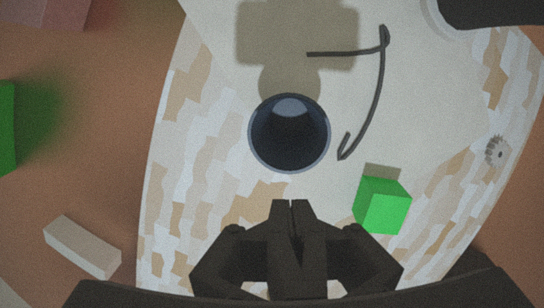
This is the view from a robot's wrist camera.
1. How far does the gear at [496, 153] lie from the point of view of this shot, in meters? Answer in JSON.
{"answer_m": 0.259}
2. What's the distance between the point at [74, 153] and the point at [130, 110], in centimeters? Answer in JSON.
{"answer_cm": 55.0}
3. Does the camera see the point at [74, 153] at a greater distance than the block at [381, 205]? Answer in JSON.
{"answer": true}
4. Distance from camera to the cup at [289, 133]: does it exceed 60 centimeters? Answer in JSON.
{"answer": false}
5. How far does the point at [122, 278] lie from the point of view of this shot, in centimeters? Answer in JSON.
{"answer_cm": 150.9}
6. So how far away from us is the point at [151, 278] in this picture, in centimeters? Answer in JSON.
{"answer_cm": 39.7}
